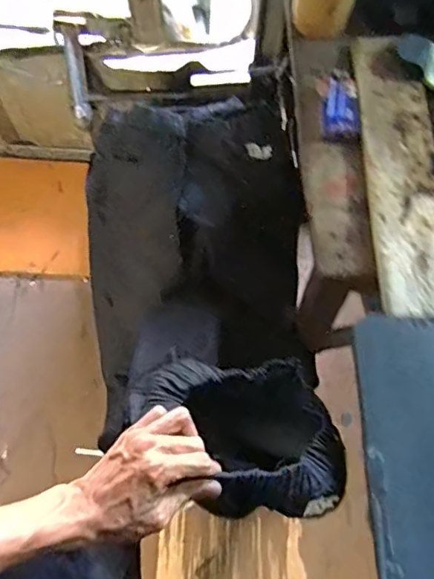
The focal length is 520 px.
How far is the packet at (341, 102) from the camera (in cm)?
73.2
